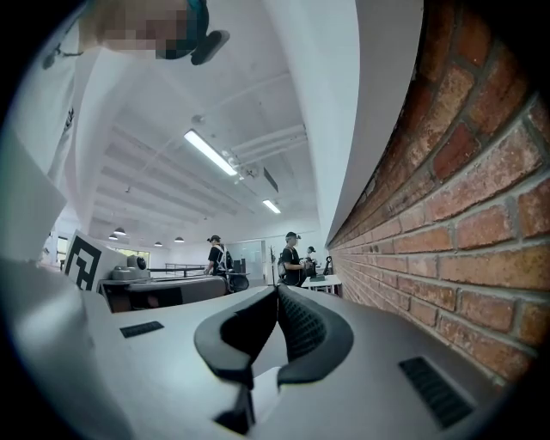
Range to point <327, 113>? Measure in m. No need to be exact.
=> 0.34
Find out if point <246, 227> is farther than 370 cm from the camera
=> Yep
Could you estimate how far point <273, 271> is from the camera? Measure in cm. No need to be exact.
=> 484
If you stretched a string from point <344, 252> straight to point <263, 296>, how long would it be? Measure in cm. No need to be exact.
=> 149
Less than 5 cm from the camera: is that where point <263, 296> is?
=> Nope
